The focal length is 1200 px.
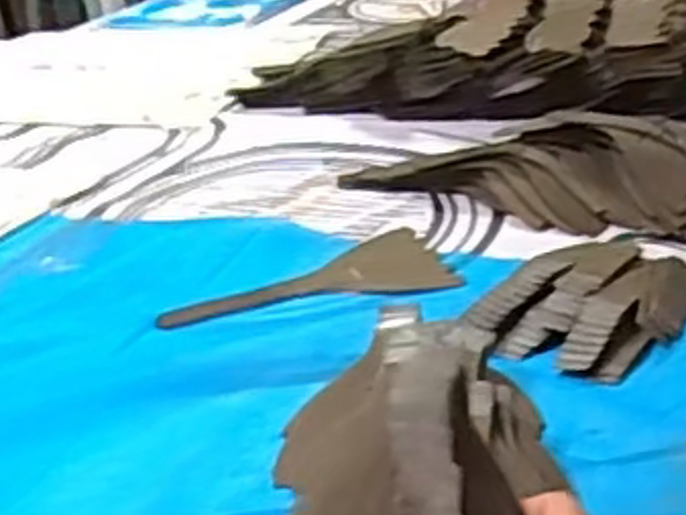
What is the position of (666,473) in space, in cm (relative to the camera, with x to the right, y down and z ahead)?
(17.3, 11.5, 62.3)

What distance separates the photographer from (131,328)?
87.7 centimetres

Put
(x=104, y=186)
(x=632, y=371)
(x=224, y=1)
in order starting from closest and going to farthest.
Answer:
(x=632, y=371), (x=104, y=186), (x=224, y=1)

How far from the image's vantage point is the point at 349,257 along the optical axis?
0.92m

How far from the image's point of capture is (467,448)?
0.52 m

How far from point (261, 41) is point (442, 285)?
74.4 cm

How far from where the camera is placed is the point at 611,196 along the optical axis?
927mm

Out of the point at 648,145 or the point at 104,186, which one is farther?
the point at 104,186

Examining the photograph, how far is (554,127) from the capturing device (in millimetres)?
971

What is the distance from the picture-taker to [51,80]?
147.2 cm

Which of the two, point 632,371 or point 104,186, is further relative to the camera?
point 104,186

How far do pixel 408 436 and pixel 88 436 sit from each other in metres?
0.30

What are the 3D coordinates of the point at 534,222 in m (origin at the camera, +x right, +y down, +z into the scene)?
(0.151, -0.027, 0.928)

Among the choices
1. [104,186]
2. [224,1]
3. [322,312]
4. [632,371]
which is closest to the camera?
[632,371]

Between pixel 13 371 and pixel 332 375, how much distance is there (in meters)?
0.22

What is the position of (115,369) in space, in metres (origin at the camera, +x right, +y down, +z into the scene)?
(-0.148, 0.075, 0.828)

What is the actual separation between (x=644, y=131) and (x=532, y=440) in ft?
1.25

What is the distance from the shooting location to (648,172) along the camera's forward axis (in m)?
0.91

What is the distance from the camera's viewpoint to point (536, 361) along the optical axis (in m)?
0.74

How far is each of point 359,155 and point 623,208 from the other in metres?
0.28

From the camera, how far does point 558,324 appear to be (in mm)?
762

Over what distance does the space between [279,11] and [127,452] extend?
102.6 cm
